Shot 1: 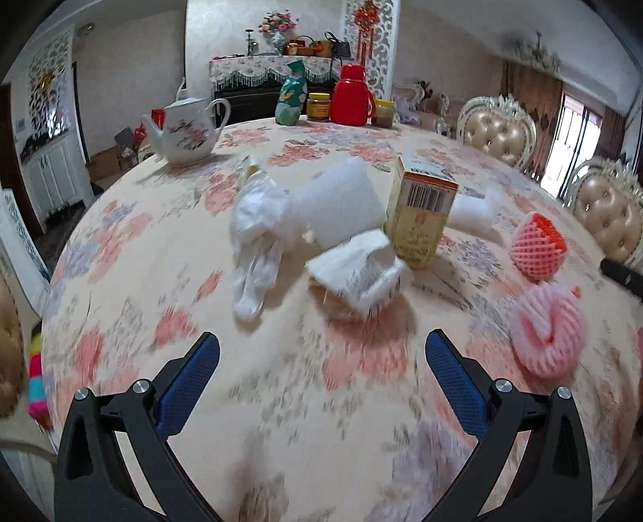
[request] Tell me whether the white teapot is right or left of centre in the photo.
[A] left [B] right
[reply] A
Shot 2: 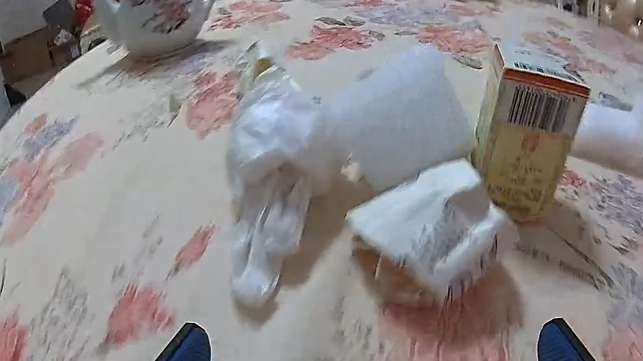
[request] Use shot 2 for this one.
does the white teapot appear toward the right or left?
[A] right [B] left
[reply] B
